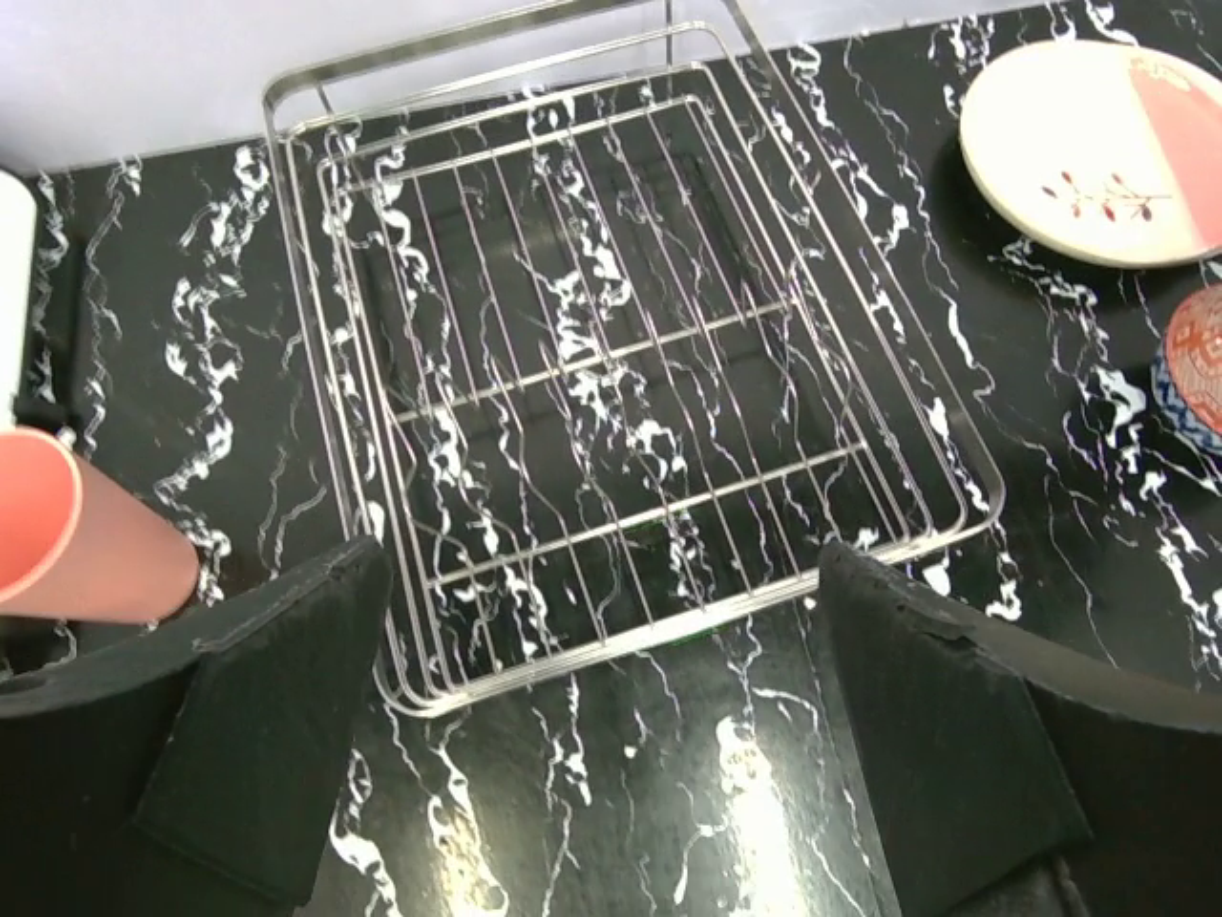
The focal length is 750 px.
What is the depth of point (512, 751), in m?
0.419
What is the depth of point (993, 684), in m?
0.084
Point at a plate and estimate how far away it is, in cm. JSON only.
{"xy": [1089, 138], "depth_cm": 54.0}
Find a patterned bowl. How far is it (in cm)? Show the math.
Position in the image: (1186, 373)
Edge pixels: (1186, 300), (1186, 440)
Size in the image = 440 - 300 = 140 px
Physical size: about 8.3 cm
Depth = focal length * physical size / size in the image = 750 * 8.3 / 140 = 44.5 cm
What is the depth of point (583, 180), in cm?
56.4
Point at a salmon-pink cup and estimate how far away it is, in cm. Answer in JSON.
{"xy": [86, 553], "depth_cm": 35.2}
